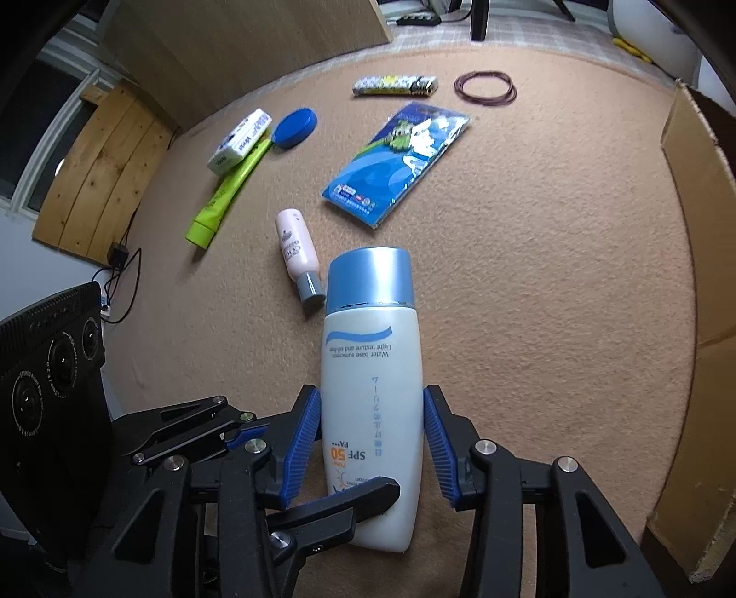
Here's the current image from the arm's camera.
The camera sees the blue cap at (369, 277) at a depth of 12.0 cm.
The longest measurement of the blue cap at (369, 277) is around 3.9 cm.
